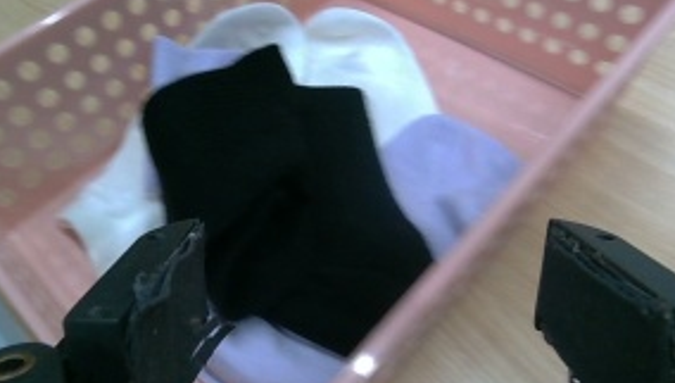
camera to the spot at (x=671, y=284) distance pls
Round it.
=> 7 centimeters
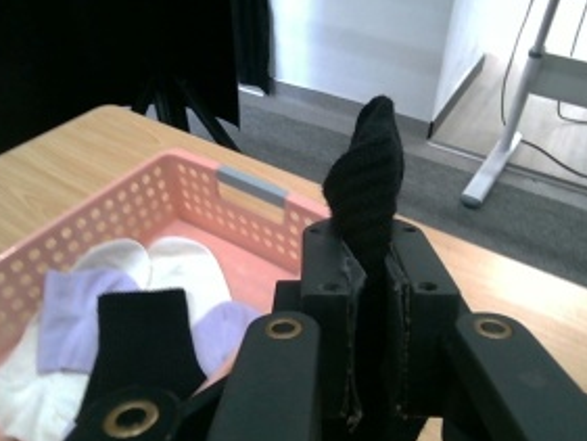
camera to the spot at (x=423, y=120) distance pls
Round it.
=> 173 centimeters
